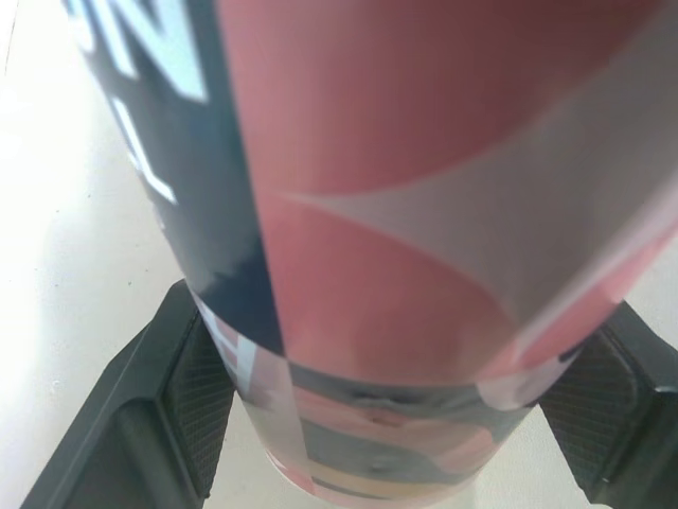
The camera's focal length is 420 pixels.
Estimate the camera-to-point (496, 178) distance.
40 mm or so.
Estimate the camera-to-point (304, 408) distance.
58 mm or so.
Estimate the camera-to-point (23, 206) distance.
142 mm or so.
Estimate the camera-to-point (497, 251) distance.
45 mm or so.
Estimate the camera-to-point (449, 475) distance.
69 mm or so.
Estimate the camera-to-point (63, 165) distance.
145 mm or so.
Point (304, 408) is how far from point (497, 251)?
I'd say 34 mm.
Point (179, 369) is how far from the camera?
About 60 mm.
